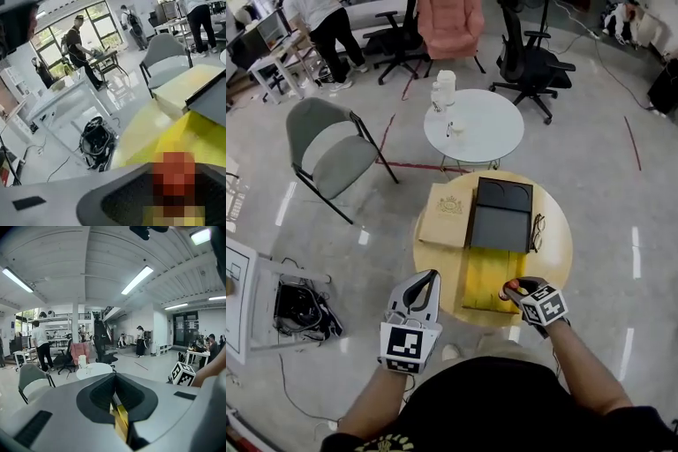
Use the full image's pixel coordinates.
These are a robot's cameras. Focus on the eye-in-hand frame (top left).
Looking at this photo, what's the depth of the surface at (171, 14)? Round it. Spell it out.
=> two hundred twenty-eight centimetres
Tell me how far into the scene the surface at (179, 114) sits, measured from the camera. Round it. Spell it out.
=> thirty-two centimetres
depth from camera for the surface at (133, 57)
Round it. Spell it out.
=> four hundred thirty-six centimetres
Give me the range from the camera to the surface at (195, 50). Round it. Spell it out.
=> two hundred twenty-four centimetres
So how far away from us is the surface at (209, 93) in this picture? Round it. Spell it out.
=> twenty-four centimetres
